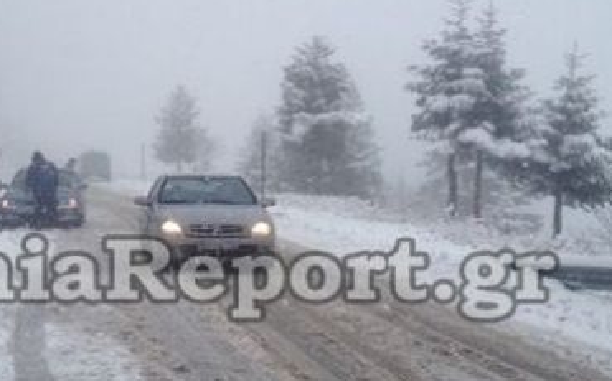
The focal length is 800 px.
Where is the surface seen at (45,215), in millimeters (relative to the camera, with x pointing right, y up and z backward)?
(-6415, -604, -18970)

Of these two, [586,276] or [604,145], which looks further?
[604,145]

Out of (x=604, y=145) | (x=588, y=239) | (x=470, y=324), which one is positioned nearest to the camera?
(x=470, y=324)

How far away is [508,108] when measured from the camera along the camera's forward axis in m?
35.2

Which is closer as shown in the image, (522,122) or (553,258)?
(553,258)

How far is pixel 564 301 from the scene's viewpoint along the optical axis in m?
11.6

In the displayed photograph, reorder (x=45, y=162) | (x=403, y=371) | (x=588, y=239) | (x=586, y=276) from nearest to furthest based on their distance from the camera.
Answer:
(x=403, y=371), (x=586, y=276), (x=45, y=162), (x=588, y=239)

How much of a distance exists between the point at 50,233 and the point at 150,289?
7890mm

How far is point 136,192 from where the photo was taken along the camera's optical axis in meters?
37.9

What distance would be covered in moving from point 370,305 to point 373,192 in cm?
4114

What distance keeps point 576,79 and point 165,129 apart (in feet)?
104

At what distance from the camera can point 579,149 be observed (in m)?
33.6

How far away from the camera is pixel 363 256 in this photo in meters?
15.5

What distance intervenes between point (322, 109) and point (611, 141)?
517 inches

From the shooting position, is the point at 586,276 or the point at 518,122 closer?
the point at 586,276

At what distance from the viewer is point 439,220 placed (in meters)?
29.4

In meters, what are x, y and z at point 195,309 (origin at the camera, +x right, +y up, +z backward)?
(-1.42, -1.52, -10.05)

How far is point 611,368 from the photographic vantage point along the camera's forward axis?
831 cm

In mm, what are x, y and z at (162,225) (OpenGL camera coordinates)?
(-2262, -545, -12344)

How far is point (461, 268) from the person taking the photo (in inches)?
530

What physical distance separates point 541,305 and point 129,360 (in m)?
6.06

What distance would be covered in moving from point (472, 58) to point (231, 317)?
27.3 metres

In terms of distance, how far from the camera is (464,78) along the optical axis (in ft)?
113
